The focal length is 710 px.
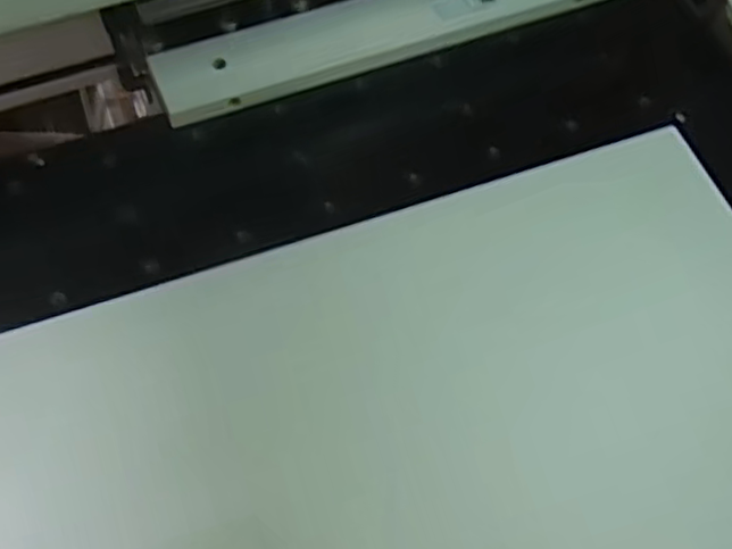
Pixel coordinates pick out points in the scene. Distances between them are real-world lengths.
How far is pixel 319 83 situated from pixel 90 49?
33.9 cm

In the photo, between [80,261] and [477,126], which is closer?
[80,261]

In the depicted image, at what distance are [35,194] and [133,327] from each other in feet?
0.439

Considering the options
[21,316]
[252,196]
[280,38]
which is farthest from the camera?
[280,38]

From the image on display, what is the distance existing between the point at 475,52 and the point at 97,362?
40.2 centimetres

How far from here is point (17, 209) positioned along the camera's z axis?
532 mm

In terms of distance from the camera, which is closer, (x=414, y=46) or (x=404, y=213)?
(x=404, y=213)

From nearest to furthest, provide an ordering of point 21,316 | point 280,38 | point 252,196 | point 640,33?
point 21,316, point 252,196, point 280,38, point 640,33

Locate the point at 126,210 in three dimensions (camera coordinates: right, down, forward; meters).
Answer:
(-0.181, -0.046, 0.535)

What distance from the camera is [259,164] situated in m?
0.564

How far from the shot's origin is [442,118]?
1.991 ft

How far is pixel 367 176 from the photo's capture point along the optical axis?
566 millimetres

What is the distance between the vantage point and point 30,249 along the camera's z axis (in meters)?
0.513

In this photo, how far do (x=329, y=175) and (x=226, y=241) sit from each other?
9.6 cm

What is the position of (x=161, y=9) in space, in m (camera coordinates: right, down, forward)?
(-0.147, -0.185, 0.527)

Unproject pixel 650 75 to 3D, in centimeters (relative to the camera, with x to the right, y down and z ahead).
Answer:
(23.8, -16.4, 65.8)

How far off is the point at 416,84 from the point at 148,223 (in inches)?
9.85

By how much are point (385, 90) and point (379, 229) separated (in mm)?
131

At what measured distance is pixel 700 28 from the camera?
2.269 ft

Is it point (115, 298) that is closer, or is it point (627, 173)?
point (115, 298)

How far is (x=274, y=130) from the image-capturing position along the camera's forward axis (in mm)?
586

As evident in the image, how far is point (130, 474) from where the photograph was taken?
0.505 m

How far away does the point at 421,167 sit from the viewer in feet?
1.885
